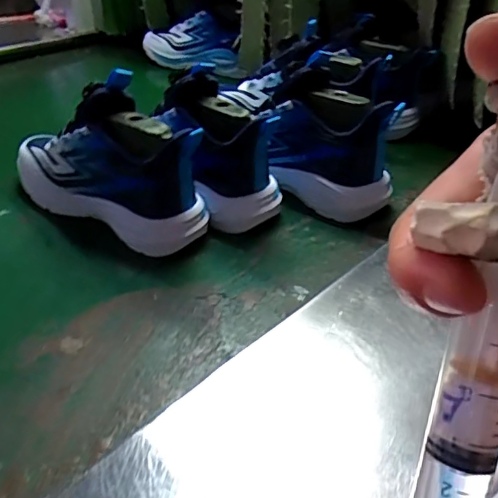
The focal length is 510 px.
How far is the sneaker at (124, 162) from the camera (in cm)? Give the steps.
Edge pixels: (30, 135), (182, 248)
Real span parallel to the image plane ≈ 18.1 cm
Span in the image = √((182 - 30)² + (248 - 135)²) = 189 px
Distance = focal length · real span / span in the image = 510 · 18.1 / 189 = 48.8 cm
